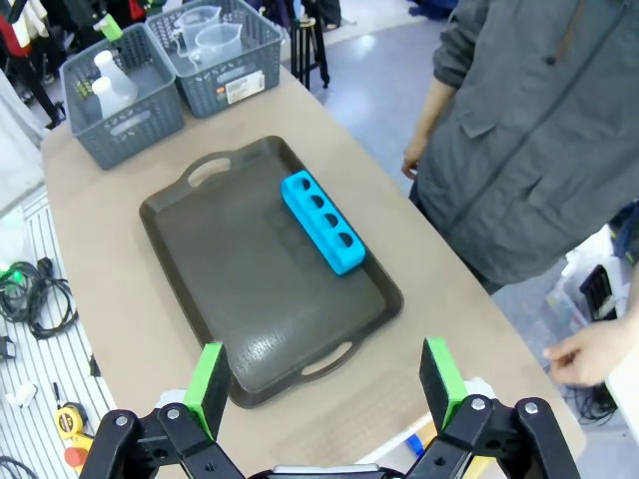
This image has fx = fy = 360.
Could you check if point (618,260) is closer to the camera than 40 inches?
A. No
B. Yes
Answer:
A.
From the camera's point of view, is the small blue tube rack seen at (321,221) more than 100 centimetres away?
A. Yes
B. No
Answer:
B.
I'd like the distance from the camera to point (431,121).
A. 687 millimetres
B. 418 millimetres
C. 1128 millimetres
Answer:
A.
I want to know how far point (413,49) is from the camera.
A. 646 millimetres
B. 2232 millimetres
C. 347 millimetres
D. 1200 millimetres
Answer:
B.
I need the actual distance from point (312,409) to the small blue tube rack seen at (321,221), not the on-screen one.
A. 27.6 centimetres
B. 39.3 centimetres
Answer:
A.
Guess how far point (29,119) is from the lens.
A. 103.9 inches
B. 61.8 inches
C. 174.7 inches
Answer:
B.
